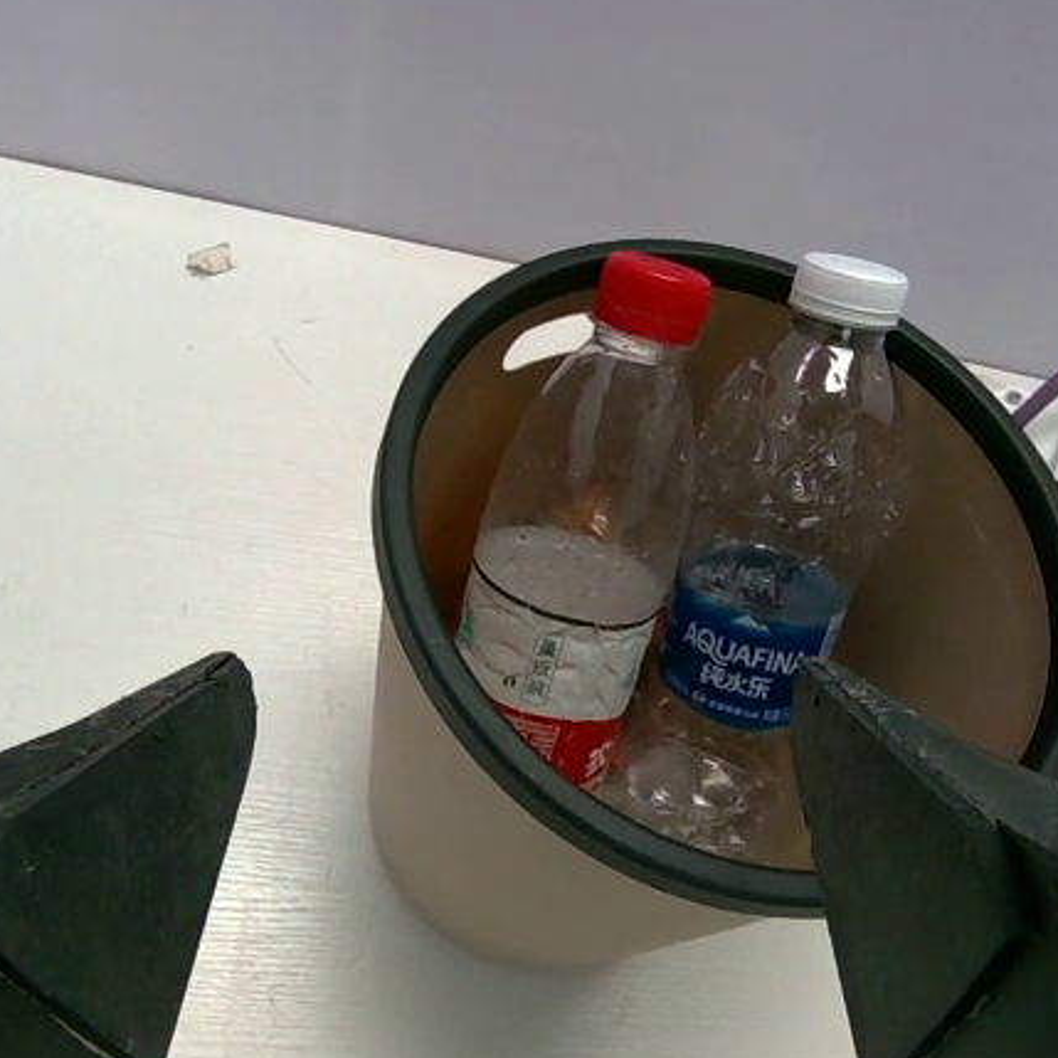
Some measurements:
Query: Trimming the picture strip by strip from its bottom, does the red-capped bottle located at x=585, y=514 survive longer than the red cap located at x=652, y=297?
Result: No.
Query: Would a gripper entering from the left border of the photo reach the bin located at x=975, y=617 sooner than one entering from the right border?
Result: No.
